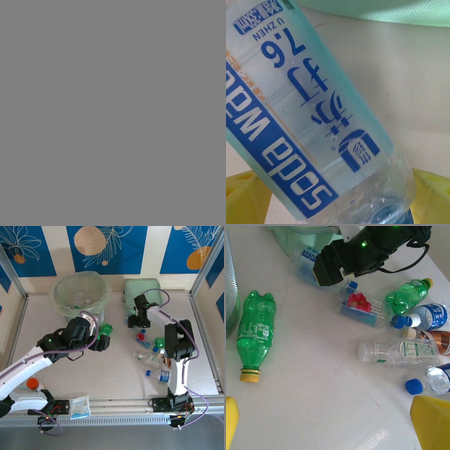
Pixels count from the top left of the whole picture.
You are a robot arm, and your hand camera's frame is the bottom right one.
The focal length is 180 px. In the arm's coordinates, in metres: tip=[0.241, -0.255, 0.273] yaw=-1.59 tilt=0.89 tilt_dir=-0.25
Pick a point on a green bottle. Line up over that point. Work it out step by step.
Green bottle: pixel (255, 333)
Spot straight below the gripper: (285, 414)
Error right in the image: about -0.061 m
Error up in the image: about 0.123 m
Image right, in the arm's axes = (cos(yaw), sin(yaw)) = (cos(-1.59), sin(-1.59)) = (-0.019, -1.000)
Image up, in the arm's axes = (-sin(yaw), cos(yaw)) = (1.000, -0.019)
Move = error right * image right + error up * image up = -0.061 * (-0.019, -1.000) + 0.123 * (1.000, -0.019) = (0.124, 0.059) m
New position = tip + move = (0.241, -0.255) + (0.124, 0.059) = (0.365, -0.196) m
Distance to move = sqrt(0.124^2 + 0.059^2) = 0.137 m
Lined up to begin with (within 0.02 m)? 0.137 >= 0.02, so no
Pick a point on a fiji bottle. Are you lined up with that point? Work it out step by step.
Fiji bottle: pixel (362, 307)
Spot straight below the gripper: (285, 414)
Error right in the image: about 0.141 m
Error up in the image: about 0.204 m
Image right, in the arm's axes = (cos(yaw), sin(yaw)) = (cos(-1.59), sin(-1.59)) = (-0.019, -1.000)
Image up, in the arm's axes = (-sin(yaw), cos(yaw)) = (1.000, -0.019)
Move = error right * image right + error up * image up = 0.141 * (-0.019, -1.000) + 0.204 * (1.000, -0.019) = (0.201, -0.145) m
New position = tip + move = (0.241, -0.255) + (0.201, -0.145) = (0.442, -0.400) m
Distance to move = sqrt(0.201^2 + (-0.145)^2) = 0.248 m
Lined up (within 0.02 m)? 0.248 >= 0.02, so no
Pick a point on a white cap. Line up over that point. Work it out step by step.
White cap: pixel (365, 352)
Spot straight below the gripper: (285, 414)
Error right in the image: about 0.144 m
Error up in the image: about 0.112 m
Image right, in the arm's axes = (cos(yaw), sin(yaw)) = (cos(-1.59), sin(-1.59)) = (-0.019, -1.000)
Image up, in the arm's axes = (-sin(yaw), cos(yaw)) = (1.000, -0.019)
Move = error right * image right + error up * image up = 0.144 * (-0.019, -1.000) + 0.112 * (1.000, -0.019) = (0.109, -0.146) m
New position = tip + move = (0.241, -0.255) + (0.109, -0.146) = (0.350, -0.401) m
Distance to move = sqrt(0.109^2 + (-0.146)^2) = 0.182 m
Lined up to begin with (within 0.02 m)? 0.182 >= 0.02, so no
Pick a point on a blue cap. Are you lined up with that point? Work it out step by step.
Blue cap: pixel (414, 387)
Spot straight below the gripper: (285, 414)
Error right in the image: about 0.250 m
Error up in the image: about 0.049 m
Image right, in the arm's axes = (cos(yaw), sin(yaw)) = (cos(-1.59), sin(-1.59)) = (-0.019, -1.000)
Image up, in the arm's axes = (-sin(yaw), cos(yaw)) = (1.000, -0.019)
Move = error right * image right + error up * image up = 0.250 * (-0.019, -1.000) + 0.049 * (1.000, -0.019) = (0.044, -0.251) m
New position = tip + move = (0.241, -0.255) + (0.044, -0.251) = (0.285, -0.506) m
Distance to move = sqrt(0.044^2 + (-0.251)^2) = 0.255 m
Lined up (within 0.02 m)? 0.255 >= 0.02, so no
